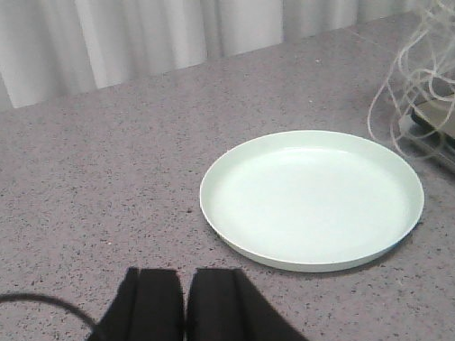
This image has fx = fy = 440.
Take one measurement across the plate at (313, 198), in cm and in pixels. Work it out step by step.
Physical span ≈ 18.2 cm
Edges: (199, 201), (424, 201)
Apparent span = 424 - 199 = 225 px
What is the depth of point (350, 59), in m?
0.635
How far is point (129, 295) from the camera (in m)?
0.101
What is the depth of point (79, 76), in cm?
68.8
